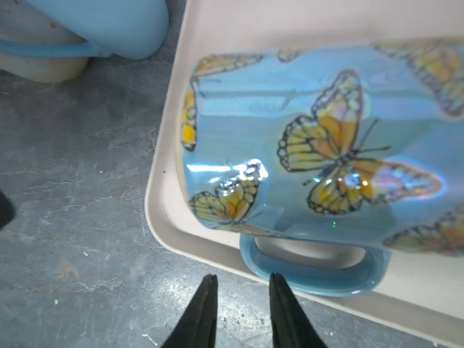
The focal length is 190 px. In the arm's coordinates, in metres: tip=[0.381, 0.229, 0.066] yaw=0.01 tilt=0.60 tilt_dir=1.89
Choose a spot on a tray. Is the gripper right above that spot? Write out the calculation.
Tray: pixel (163, 168)
Spot straight below the gripper: (251, 261)
Error right in the picture ≈ -0.073 m
Error up in the picture ≈ 0.061 m
Picture right, in the arm's axes = (cos(yaw), sin(yaw)) = (cos(0.01), sin(0.01)) = (1.000, 0.010)
Picture up, in the arm's axes = (-sin(yaw), cos(yaw)) = (-0.010, 1.000)
Move = error right × picture right + error up × picture up = -0.073 × (1.000, 0.010) + 0.061 × (-0.010, 1.000) = (-0.074, 0.060) m
Goal = tip + move = (0.381, 0.229) + (-0.074, 0.060) = (0.307, 0.289) m
Distance to move = √((-0.074)² + 0.060²) = 0.095 m
Lined up (within 0.02 m)? 0.095 ≥ 0.02, so no
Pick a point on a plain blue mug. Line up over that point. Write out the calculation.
Plain blue mug: pixel (106, 24)
Spot straight below the gripper: (251, 261)
Error right in the picture ≈ -0.092 m
Error up in the picture ≈ 0.148 m
Picture right, in the arm's axes = (cos(yaw), sin(yaw)) = (cos(0.01), sin(0.01)) = (1.000, 0.010)
Picture up, in the arm's axes = (-sin(yaw), cos(yaw)) = (-0.010, 1.000)
Move = error right × picture right + error up × picture up = -0.092 × (1.000, 0.010) + 0.148 × (-0.010, 1.000) = (-0.093, 0.147) m
Goal = tip + move = (0.381, 0.229) + (-0.093, 0.147) = (0.288, 0.376) m
Distance to move = √((-0.093)² + 0.147²) = 0.174 m
Lined up before moving (within 0.02 m)? 0.174 ≥ 0.02, so no
